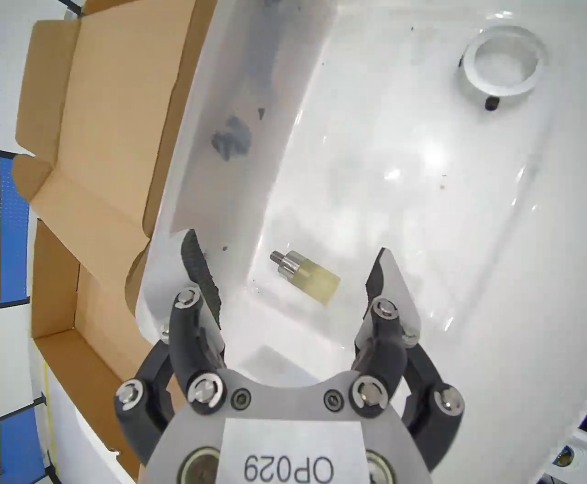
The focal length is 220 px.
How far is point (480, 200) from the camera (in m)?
0.14
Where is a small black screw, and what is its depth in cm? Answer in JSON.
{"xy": [492, 104], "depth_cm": 13.1}
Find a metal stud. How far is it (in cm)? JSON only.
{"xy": [307, 274], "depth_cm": 18.3}
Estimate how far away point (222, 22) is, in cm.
11.4
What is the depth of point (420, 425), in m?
0.06
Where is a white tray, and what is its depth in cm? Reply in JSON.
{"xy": [412, 205], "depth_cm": 15.9}
